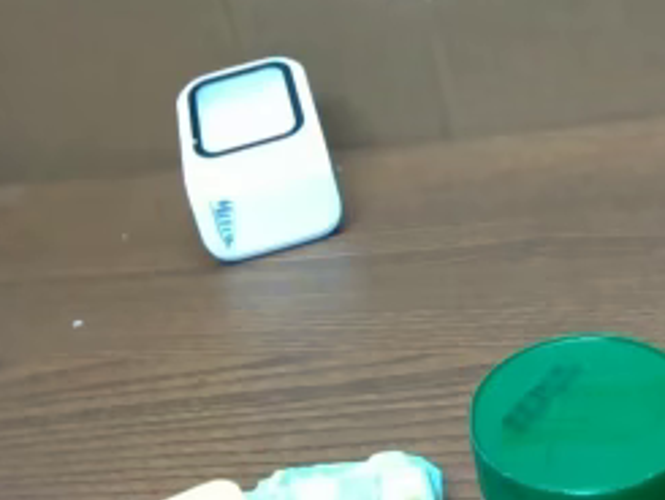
In this photo, of point (647, 438) and point (234, 498), the one closer to the camera is point (647, 438).
From the lens, point (544, 384) is about 260 millimetres away.
From the lens, point (297, 191) is about 537 millimetres away.
In this photo, of point (134, 376) and point (579, 411), the more distant one is point (134, 376).
